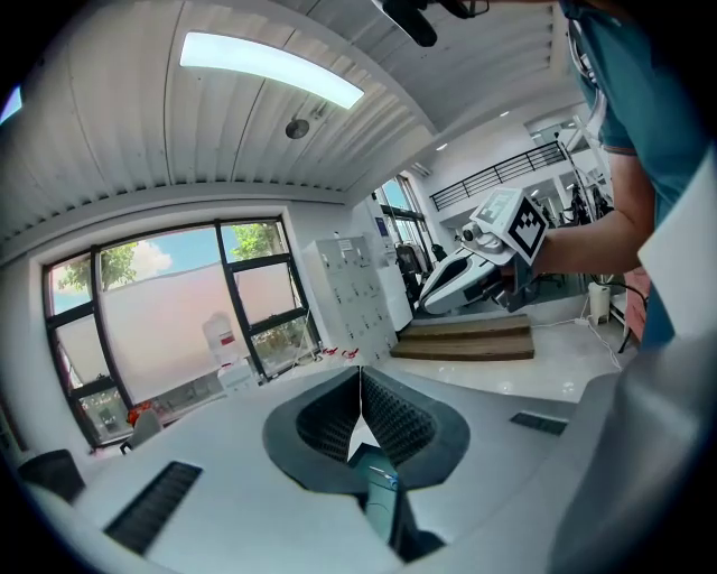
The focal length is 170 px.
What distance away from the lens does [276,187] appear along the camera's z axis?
2218 mm

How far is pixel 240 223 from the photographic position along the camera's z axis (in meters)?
2.17

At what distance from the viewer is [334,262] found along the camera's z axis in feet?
7.52

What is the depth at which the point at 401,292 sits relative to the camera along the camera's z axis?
314.3 cm

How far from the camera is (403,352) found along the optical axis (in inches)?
98.02

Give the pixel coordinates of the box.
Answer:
[379, 483]

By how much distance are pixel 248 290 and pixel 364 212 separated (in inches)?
116.98

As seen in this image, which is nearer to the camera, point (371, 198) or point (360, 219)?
point (360, 219)

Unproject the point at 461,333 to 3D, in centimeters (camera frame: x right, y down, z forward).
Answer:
(146.5, 68.1, 224.1)

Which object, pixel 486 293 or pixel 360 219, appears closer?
pixel 486 293

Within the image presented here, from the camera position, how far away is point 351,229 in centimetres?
334.4

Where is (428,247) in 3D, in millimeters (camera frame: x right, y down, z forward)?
(2907, -1759, 6960)

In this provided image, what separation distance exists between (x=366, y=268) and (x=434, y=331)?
59.61 inches

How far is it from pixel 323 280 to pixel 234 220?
5.526 ft

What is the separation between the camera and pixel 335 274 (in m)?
2.27

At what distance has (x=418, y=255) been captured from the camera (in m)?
4.54

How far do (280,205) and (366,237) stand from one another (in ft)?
6.25
